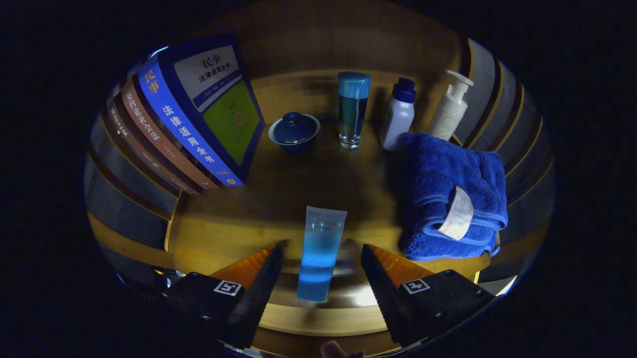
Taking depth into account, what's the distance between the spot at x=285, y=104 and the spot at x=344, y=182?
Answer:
202 millimeters
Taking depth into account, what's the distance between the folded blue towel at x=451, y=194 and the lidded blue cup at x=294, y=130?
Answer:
205 millimeters
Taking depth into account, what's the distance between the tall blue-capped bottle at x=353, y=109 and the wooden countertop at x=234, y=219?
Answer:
228 millimeters
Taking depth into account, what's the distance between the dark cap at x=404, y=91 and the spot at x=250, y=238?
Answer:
285 millimeters
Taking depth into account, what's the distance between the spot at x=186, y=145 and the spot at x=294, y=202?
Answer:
163 millimeters
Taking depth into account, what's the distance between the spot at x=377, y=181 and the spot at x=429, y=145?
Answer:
92 millimeters
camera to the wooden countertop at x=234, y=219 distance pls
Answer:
200 millimeters
